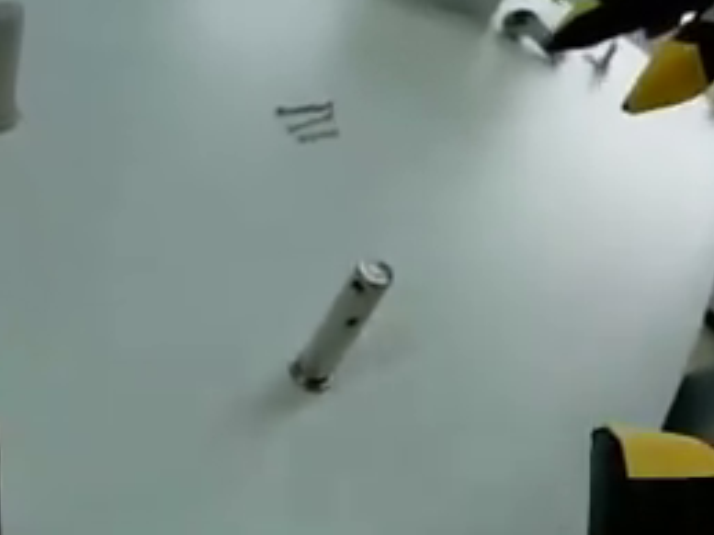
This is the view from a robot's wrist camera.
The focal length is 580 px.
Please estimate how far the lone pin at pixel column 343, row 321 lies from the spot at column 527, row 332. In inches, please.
6.0 in.
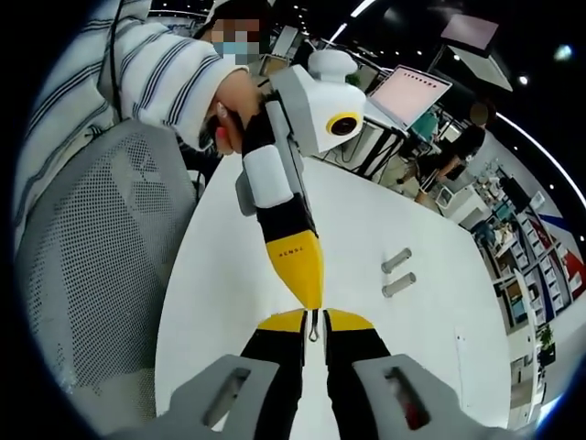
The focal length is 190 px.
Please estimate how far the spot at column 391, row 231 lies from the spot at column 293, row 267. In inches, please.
15.7 in.
